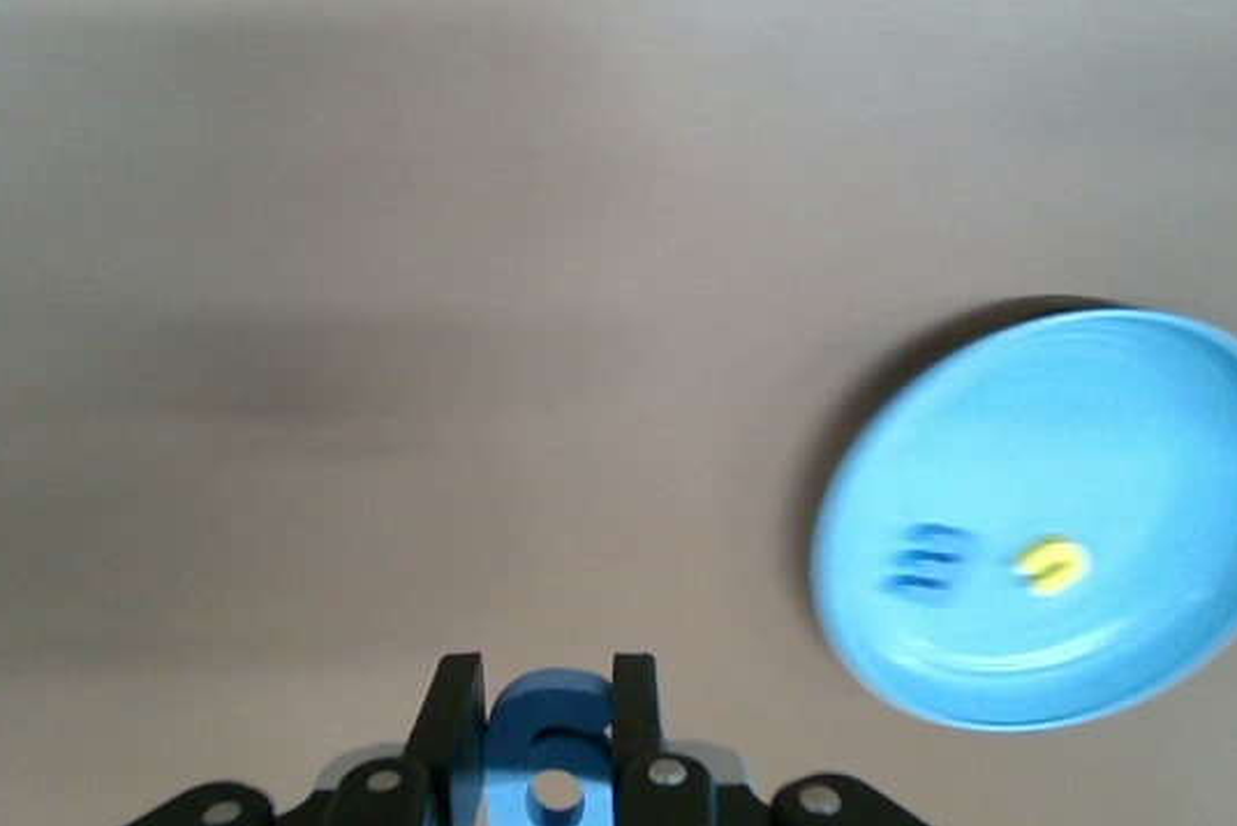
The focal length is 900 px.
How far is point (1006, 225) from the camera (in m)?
0.33
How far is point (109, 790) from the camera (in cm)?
40.7
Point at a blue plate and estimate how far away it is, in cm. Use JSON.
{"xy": [1157, 394], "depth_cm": 35.0}
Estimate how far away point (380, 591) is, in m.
0.37
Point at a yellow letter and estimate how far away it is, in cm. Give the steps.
Pixel: (1053, 563)
Endpoints: (1027, 582), (1080, 545)
Apparent size = sqrt((1080 - 1027)^2 + (582 - 545)^2) = 65 px
Actual size: about 2.7 cm
Distance from the camera = focal length * actual size / apparent size = 900 * 2.7 / 65 = 37.4 cm
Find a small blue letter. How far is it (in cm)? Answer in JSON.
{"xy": [549, 757], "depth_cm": 14.4}
